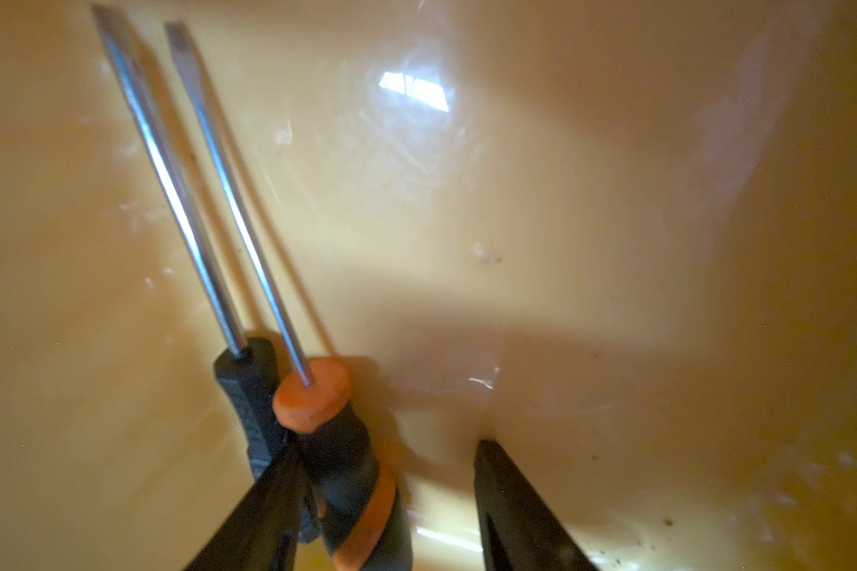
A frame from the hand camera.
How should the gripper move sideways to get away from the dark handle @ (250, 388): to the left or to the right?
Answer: right
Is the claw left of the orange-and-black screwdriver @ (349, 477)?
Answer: no
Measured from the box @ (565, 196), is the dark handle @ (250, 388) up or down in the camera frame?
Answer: down
